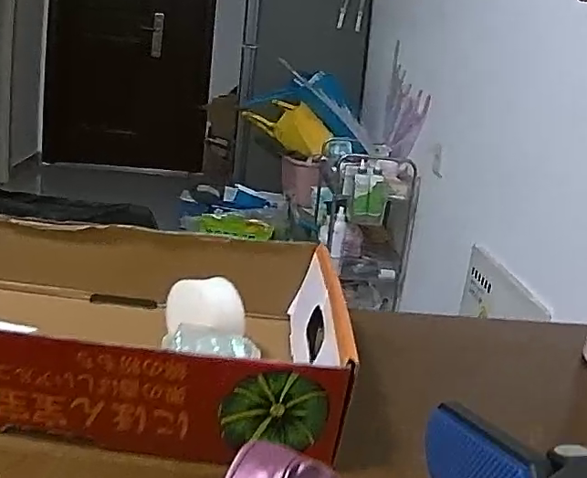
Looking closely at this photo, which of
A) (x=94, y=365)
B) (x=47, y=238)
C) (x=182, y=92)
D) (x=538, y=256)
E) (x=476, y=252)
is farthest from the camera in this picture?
(x=182, y=92)

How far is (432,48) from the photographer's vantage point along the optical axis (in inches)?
78.63

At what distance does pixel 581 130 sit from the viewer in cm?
109.3

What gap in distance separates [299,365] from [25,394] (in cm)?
15.1

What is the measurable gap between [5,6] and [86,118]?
1160 mm

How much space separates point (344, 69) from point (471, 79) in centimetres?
139.4

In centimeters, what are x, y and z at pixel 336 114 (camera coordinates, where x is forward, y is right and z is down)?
(244.5, 16.0, -44.9)

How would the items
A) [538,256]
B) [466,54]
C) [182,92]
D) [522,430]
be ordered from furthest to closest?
[182,92] > [466,54] > [538,256] > [522,430]

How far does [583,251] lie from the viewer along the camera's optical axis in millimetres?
1064

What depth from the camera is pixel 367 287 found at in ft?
7.061

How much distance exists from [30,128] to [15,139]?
0.432m

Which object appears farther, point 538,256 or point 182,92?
point 182,92

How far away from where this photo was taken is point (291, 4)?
2878mm

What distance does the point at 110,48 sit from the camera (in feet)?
14.773

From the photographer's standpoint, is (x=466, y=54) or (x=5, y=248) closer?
(x=5, y=248)

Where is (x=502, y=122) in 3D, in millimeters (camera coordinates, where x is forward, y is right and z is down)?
(1448, 467, -257)

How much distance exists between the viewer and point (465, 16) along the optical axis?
171.9cm

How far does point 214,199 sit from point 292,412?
9.431 ft

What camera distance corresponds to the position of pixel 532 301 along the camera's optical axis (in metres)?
1.195

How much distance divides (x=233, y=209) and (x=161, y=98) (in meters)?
2.058

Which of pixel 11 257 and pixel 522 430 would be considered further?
pixel 11 257

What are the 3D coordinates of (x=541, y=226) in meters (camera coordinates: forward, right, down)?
(1.225, 0.470, -0.025)

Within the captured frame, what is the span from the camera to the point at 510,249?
136.1 cm
